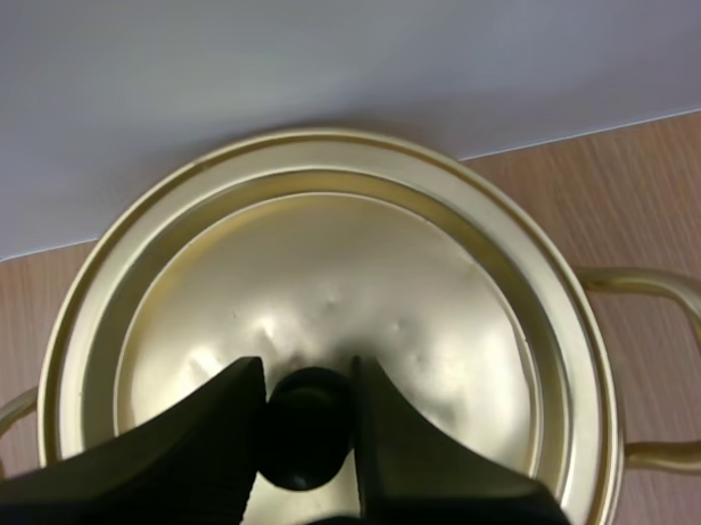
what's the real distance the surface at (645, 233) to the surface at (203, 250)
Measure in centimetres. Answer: Approximately 17.9 cm
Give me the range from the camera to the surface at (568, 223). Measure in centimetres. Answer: Approximately 19.1 cm
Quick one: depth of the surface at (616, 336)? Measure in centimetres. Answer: Approximately 18.5 cm
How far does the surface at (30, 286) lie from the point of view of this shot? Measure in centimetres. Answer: Approximately 24.1 cm
